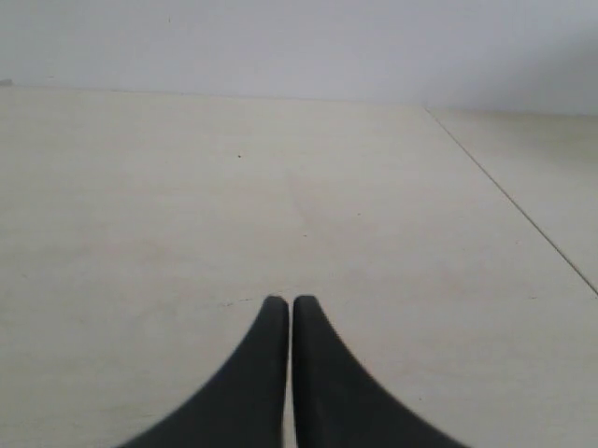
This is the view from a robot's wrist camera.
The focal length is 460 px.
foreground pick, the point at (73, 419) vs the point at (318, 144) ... the point at (73, 419)
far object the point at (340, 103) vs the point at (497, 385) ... the point at (340, 103)
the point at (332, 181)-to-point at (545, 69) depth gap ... 6.9 inches
